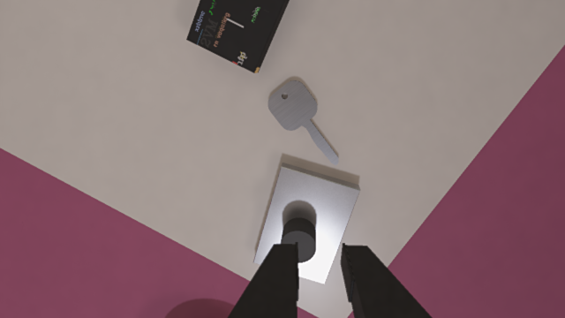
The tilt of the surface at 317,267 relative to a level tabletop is 0°.
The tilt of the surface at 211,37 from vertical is 90°.
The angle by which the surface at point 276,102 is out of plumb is 90°.
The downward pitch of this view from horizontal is 73°.
